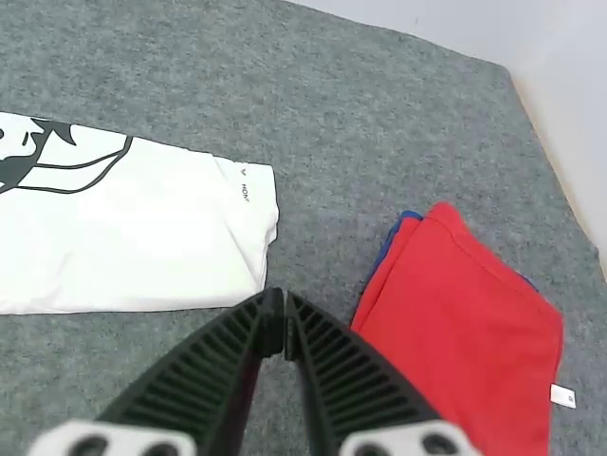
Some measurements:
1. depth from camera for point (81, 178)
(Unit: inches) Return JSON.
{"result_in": 11.9}
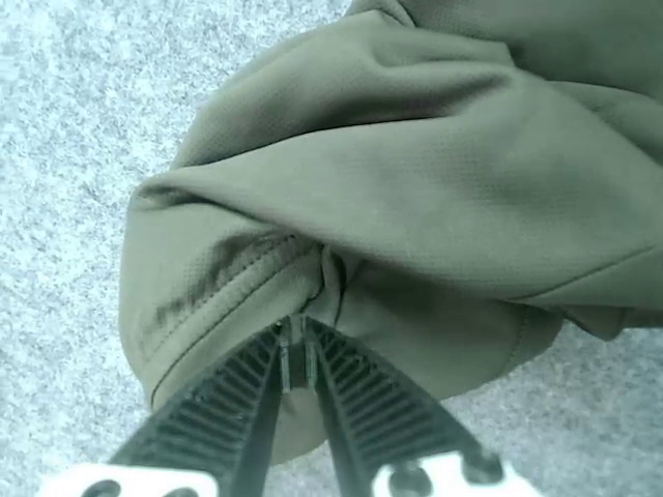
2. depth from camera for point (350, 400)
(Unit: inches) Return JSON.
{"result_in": 4.2}
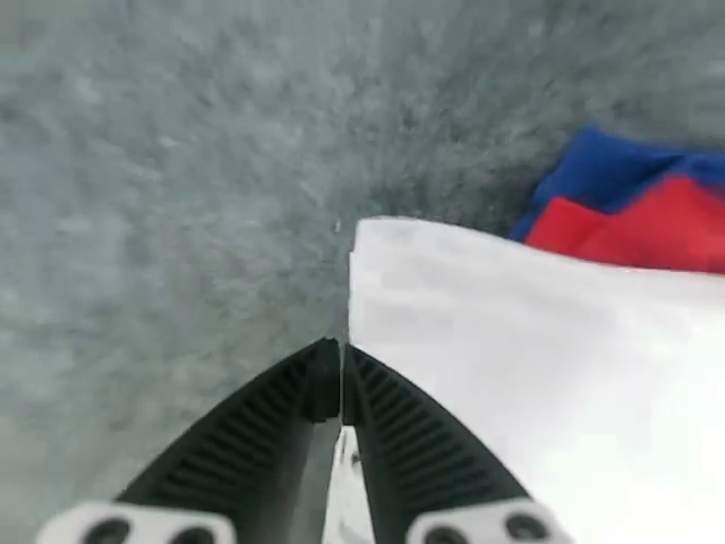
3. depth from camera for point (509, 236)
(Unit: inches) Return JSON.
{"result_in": 6.9}
